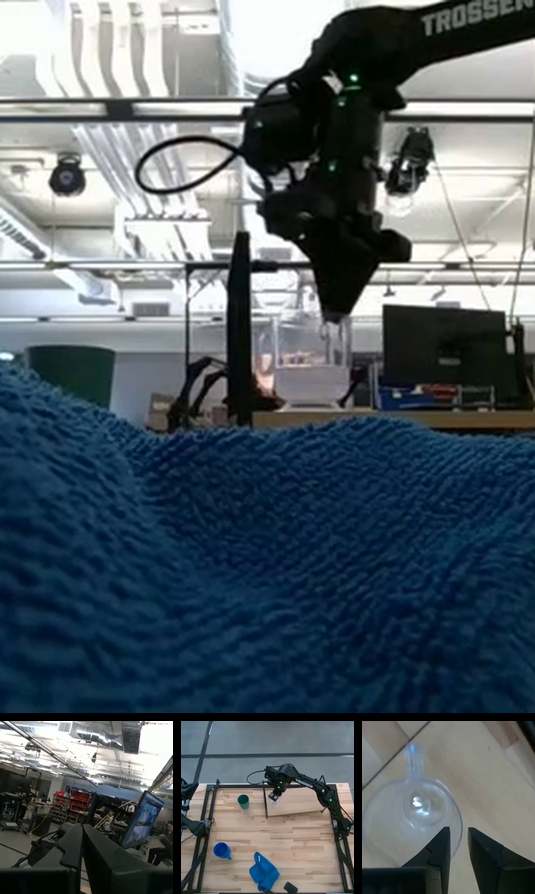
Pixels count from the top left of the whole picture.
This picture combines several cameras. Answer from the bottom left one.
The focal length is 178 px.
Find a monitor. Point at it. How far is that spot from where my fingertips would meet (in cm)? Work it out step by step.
Where the fingertips would meet: at (82, 831), depth ≈ 11.0 cm
Monitor: at (142, 818), depth ≈ 128.9 cm
Forward = object depth - fingertip depth = 128.9 - 11.0 = 117.9 cm
Right of the fingertips ≈ 54.7 cm
Down from the fingertips ≈ 11.2 cm
Distance = sqrt(forward^2 + right^2 + down^2) = sqrt(117.9^2 + 54.7^2 + 11.2^2) = 130.5 cm
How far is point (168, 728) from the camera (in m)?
3.367
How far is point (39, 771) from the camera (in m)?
5.818
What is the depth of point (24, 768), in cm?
584.6
